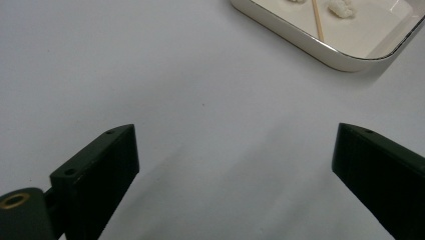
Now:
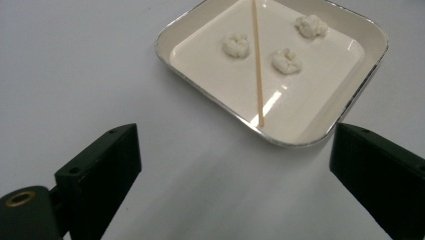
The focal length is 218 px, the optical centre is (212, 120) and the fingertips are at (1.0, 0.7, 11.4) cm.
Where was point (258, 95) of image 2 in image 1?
[317, 28]
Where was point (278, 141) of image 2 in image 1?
[347, 55]
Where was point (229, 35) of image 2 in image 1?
out of view
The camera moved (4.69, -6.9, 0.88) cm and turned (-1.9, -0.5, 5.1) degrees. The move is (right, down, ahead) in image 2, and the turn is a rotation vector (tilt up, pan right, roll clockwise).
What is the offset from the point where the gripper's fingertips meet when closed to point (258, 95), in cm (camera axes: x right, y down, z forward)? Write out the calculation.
Match in image 1: (317, 28)
Lens distortion: small
Corrected for the turn = (317, 28) rotated by (1.9, 0.5, -5.1) degrees = (312, 10)
Parallax in y = 10 - 95 = -85 px
Pixels from centre = 10 - 120 = -110 px
Depth = (focal length * move down - pixels from centre * move ahead) / parallax = (218 * (-6.9) - (-110) * 0.88) / (-85) = (-1504.2 - (-96.8)) / (-85) = -1407.4 / (-85) = 16.6 cm
Right of the camera = (x - centre x) * depth / focal length = (258 - 212) * 16.6 / 218 = 3.5 cm
Down from the camera = (y - centre y) * depth / focal length = (95 - 120) * 16.6 / 218 = -1.9 cm
Offset = (right, down, depth) - fingertips = (3.5, -1.9, 16.6) - (1.0, 0.7, 11.4) = (2.5, -2.6, 5.2) cm
Would the fingertips close on that exact spot? no
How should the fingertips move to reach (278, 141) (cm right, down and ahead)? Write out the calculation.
Match in image 1: (347, 55)
Lens distortion: small
Corrected for the turn = (347, 55) rotated by (1.9, 0.5, -5.1) degrees = (344, 35)
Parallax in y = 35 - 141 = -106 px
Pixels from centre = 35 - 120 = -85 px
Depth = (focal length * move down - pixels from centre * move ahead) / parallax = (218 * (-6.9) - (-85) * 0.88) / (-106) = (-1504.2 - (-74.8)) / (-106) = -1429.4 / (-106) = 13.5 cm
Right of the camera = (x - centre x) * depth / focal length = (278 - 212) * 13.5 / 218 = 4.1 cm
Down from the camera = (y - centre y) * depth / focal length = (141 - 120) * 13.5 / 218 = 1.3 cm
Offset = (right, down, depth) - fingertips = (4.1, 1.3, 13.5) - (1.0, 0.7, 11.4) = (3.1, 0.6, 2.1) cm
Would the fingertips close on that exact spot? no
